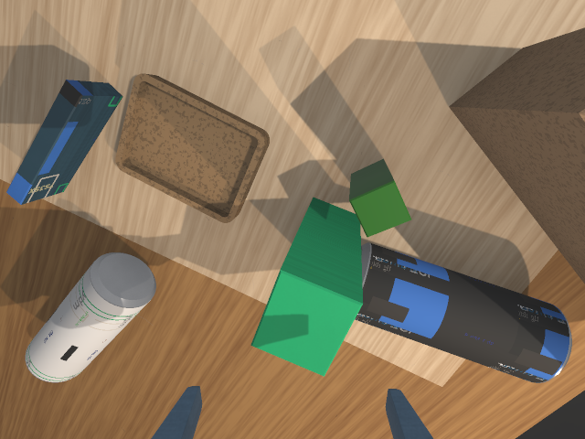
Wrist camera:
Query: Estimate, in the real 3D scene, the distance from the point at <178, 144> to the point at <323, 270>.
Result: 16cm
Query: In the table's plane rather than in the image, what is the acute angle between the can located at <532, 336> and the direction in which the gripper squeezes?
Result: 16°
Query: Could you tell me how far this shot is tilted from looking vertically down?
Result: 22°
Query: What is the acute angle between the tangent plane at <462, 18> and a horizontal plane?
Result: 0°
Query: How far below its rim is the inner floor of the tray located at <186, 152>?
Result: 1cm
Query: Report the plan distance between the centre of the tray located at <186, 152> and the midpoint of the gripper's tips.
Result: 12cm
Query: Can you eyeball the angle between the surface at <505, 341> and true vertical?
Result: 76°
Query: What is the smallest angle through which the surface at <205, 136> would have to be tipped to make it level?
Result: 0°
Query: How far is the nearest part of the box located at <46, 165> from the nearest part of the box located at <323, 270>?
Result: 16cm
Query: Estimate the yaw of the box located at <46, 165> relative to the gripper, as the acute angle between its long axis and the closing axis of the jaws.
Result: 47°
